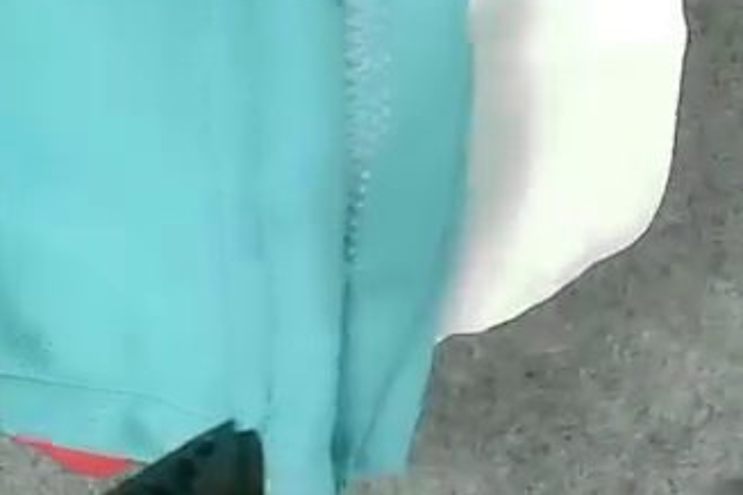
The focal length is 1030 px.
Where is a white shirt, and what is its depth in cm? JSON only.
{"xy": [571, 87], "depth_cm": 15.8}
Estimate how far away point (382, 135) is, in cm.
15.0
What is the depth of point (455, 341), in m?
0.23
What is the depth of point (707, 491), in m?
0.24
